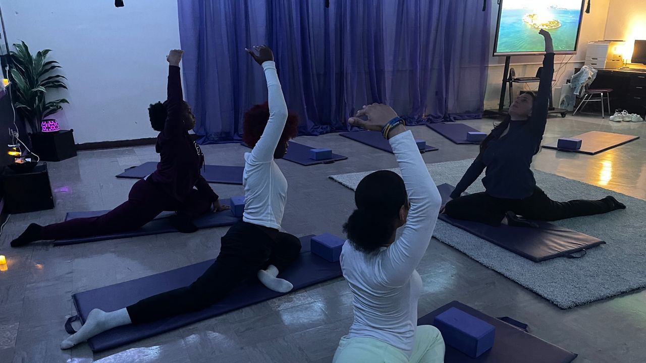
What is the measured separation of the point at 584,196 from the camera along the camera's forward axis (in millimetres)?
3859

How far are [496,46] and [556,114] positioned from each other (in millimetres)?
1939

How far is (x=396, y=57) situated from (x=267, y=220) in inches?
215

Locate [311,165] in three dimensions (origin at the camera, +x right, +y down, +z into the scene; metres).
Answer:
(-0.12, -0.16, 4.82)

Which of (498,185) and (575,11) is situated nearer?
(498,185)

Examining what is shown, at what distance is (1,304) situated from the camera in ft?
7.35

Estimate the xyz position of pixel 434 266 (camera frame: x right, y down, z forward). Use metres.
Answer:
(0.64, 0.49, 2.68)

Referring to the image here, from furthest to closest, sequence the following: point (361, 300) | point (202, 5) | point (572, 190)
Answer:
point (202, 5)
point (572, 190)
point (361, 300)

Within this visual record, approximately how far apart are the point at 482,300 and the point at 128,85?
4.89 meters

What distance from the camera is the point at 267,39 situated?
6.08m

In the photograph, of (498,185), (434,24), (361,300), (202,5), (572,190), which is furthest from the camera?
(434,24)

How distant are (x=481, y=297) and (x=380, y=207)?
1375mm

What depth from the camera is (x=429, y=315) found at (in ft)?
6.84

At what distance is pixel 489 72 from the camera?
312 inches

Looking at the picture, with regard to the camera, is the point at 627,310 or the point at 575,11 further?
the point at 575,11

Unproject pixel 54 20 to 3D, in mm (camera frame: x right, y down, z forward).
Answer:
(-2994, -1791, 5188)

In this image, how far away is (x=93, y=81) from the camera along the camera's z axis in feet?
17.9

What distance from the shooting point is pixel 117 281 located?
2477 millimetres

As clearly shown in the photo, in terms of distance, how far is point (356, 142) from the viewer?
5.98 meters

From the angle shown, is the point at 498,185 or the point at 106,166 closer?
the point at 498,185

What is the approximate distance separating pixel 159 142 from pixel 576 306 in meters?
2.56

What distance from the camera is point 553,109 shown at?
7.85 metres

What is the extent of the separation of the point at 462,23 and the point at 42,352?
7.13 metres
